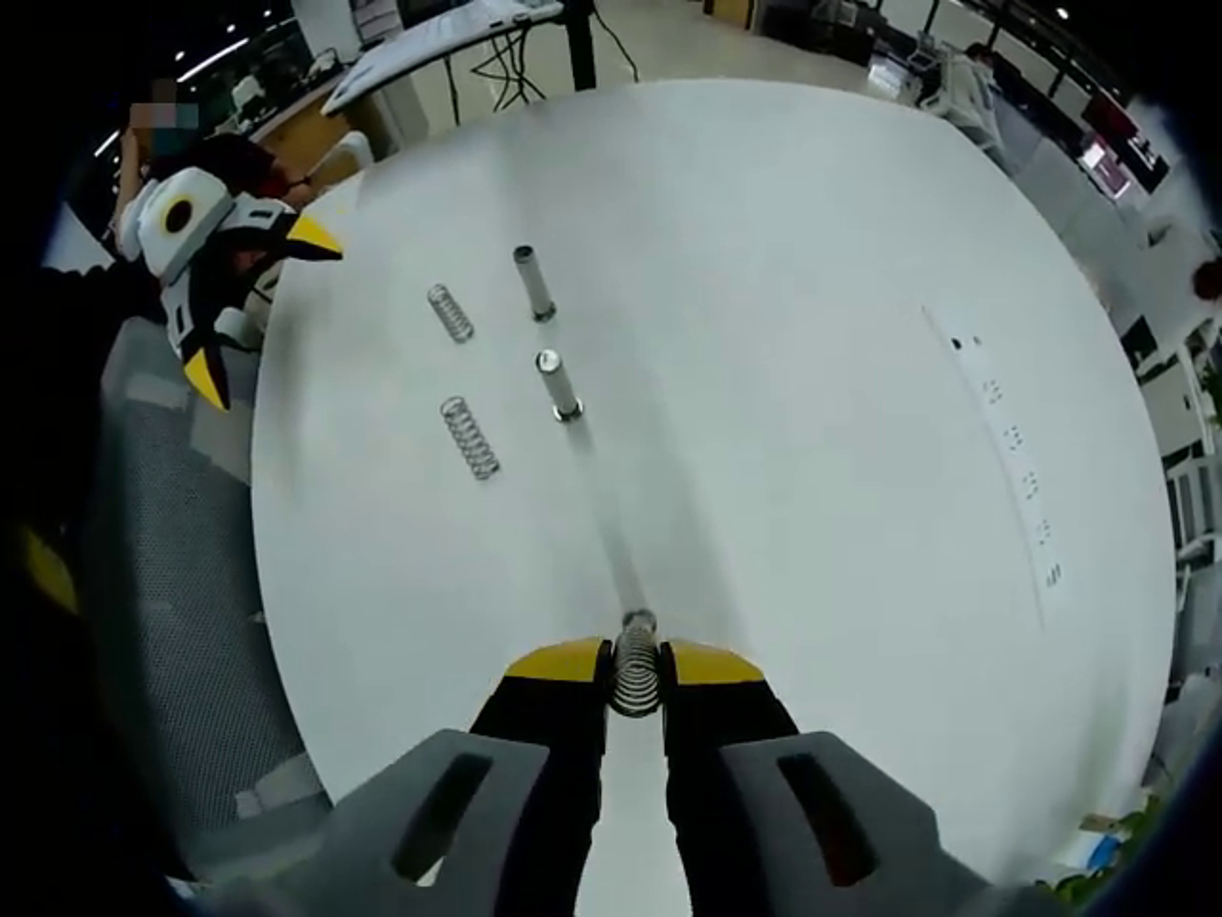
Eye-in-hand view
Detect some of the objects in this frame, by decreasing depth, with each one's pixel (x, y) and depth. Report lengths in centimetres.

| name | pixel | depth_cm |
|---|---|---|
| white desk | [732, 279] | 25.0 |
| metal pin | [543, 308] | 23.6 |
| metal pin | [548, 363] | 17.1 |

